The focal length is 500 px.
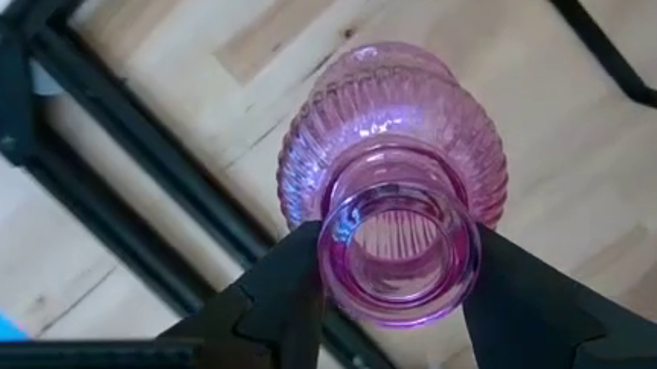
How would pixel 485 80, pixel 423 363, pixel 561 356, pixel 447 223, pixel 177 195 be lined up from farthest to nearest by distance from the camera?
pixel 423 363 → pixel 177 195 → pixel 485 80 → pixel 447 223 → pixel 561 356

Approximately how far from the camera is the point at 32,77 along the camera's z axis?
0.276 meters

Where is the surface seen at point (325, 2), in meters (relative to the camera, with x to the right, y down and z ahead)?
(-0.002, -0.098, 0.262)

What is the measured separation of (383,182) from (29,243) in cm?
30.5

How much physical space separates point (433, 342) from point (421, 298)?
0.249 meters

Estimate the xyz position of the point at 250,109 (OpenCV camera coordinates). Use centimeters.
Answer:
(-4.4, -4.4, 28.6)

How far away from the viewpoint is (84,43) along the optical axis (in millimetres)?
283

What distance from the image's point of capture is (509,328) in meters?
0.078

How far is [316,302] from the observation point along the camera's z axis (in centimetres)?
8.7

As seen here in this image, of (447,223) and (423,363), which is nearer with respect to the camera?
(447,223)

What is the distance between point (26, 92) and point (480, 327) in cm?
27.9

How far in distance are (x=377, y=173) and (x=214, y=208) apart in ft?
0.679

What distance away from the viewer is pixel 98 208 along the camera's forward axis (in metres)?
0.297

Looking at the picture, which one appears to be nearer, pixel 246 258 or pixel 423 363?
pixel 246 258

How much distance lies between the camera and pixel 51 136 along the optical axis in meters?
0.293

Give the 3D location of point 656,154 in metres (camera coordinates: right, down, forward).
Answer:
(0.184, -0.017, 0.266)

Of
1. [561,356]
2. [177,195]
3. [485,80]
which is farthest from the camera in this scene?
[177,195]

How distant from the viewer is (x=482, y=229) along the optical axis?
9.9cm

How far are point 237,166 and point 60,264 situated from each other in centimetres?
13.4

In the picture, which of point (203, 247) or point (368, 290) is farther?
point (203, 247)

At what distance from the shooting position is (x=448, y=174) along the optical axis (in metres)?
0.106

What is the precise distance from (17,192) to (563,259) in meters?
0.335

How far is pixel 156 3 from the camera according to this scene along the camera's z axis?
273 mm
